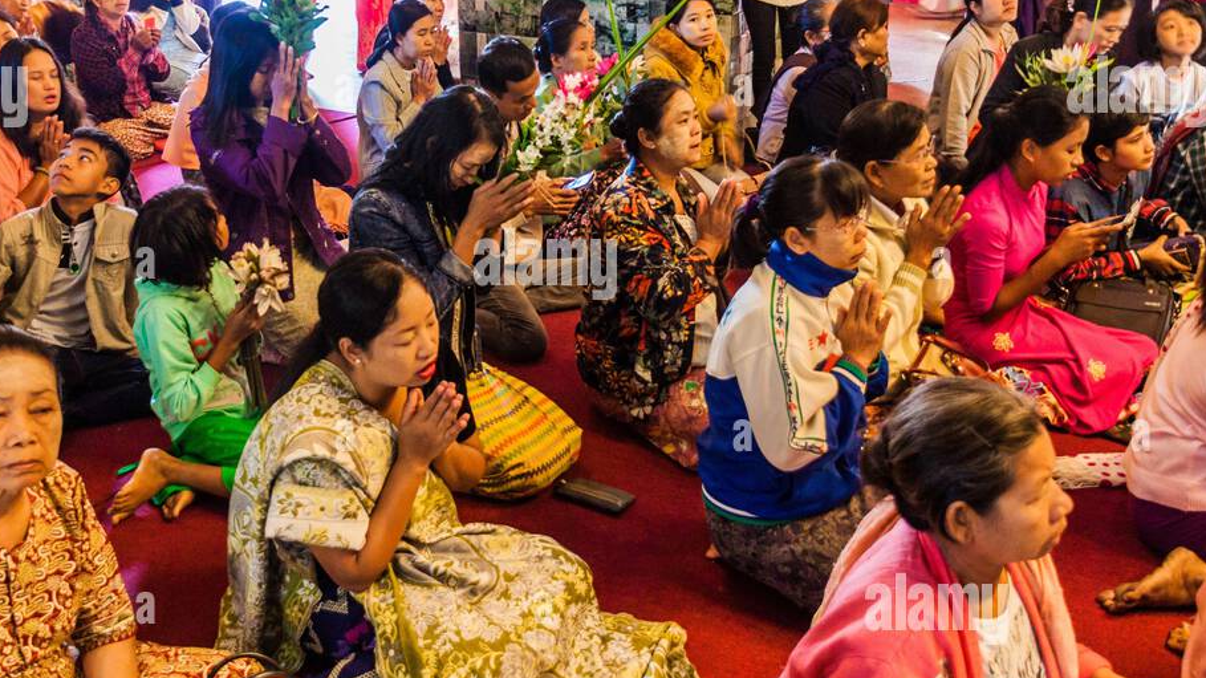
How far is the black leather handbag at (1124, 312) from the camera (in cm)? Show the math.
Edges: (1072, 290), (1174, 324)
Real span ≈ 37.1 cm
Span in pixels = √((1174 − 1072)² + (324 − 290)²) = 108 px
Focal length ≈ 1280 px
Depth = focal length × real span ÷ span in pixels = 1280 × 37.1 ÷ 108 = 439.7 cm
